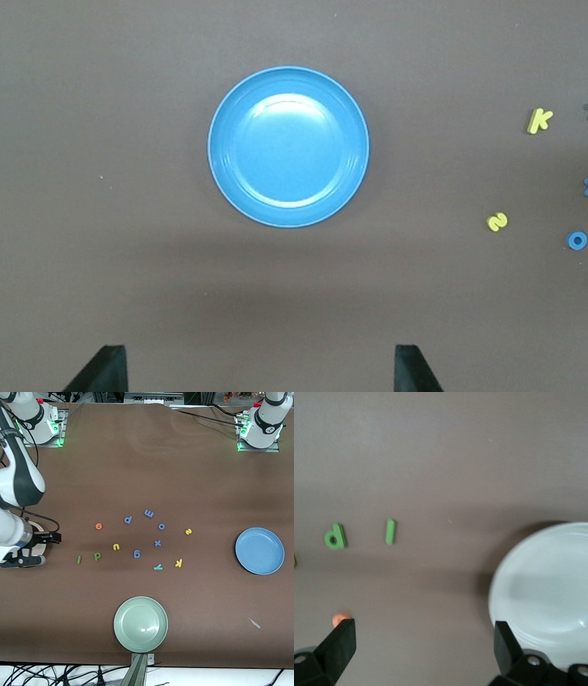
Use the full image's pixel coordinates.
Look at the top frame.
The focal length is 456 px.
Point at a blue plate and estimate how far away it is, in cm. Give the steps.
Location: (288, 148)
Endpoints: (207, 148), (369, 148)
Size in pixels = 369 - 207 = 162 px
Actual size ~ 19.9 cm
Distance = focal length * actual size / size in pixels = 456 * 19.9 / 162 = 56.0 cm
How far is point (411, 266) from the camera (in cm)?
60.4
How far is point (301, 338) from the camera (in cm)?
61.2
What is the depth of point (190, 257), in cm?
59.5
